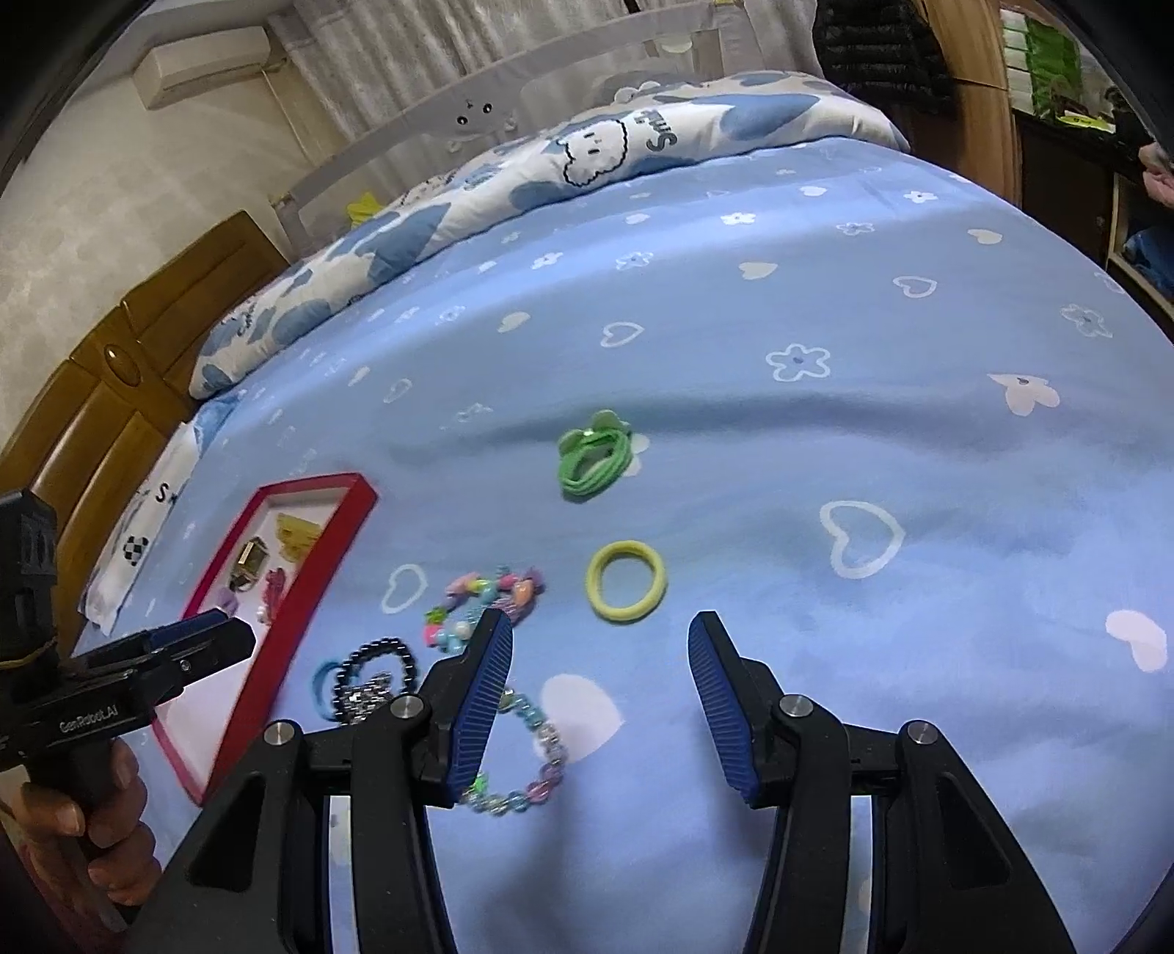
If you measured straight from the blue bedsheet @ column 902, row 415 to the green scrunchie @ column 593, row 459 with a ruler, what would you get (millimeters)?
Best guess: 173 mm.
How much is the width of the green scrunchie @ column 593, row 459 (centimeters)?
I'd estimate 4.9 cm.
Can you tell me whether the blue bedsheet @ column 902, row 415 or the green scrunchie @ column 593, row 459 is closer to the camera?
Looks like the blue bedsheet.
